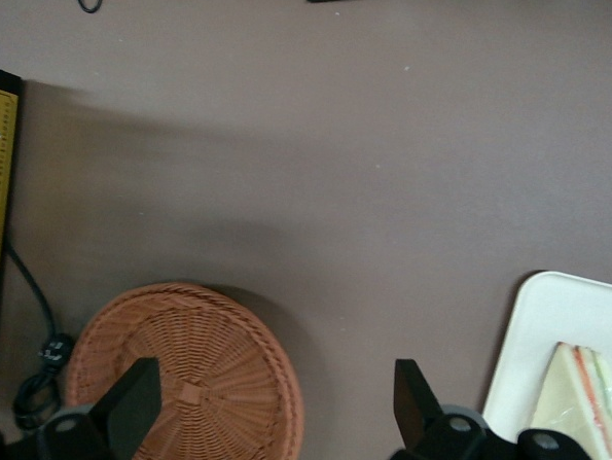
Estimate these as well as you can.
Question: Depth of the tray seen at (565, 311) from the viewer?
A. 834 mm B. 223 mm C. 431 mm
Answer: C.

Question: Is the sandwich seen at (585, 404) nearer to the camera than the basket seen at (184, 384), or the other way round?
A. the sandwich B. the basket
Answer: A.

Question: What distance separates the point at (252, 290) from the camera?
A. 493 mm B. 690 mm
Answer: A.

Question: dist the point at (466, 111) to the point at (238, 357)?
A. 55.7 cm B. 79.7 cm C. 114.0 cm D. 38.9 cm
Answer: D.

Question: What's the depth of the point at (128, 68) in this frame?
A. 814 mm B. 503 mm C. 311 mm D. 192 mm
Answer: B.

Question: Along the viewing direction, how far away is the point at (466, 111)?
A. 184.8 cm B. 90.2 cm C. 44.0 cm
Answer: C.

